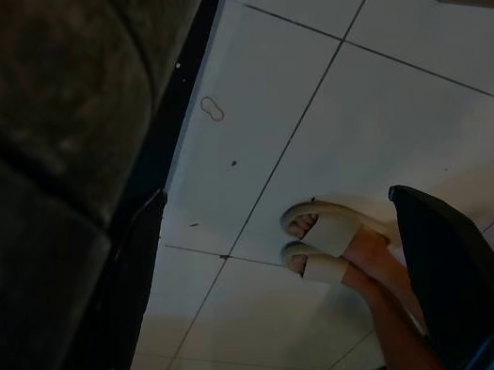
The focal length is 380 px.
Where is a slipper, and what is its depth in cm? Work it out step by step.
Location: (337, 224)
Opposite edges: (325, 251), (345, 206)
Apparent span = √((345 - 325)² + (251 - 206)²) = 49 px
True span ≈ 10.5 cm
Depth = focal length · true span / apparent span = 380 · 10.5 / 49 = 81.4 cm
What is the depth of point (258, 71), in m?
0.58
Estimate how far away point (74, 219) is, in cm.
6.1
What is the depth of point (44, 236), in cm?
6.5
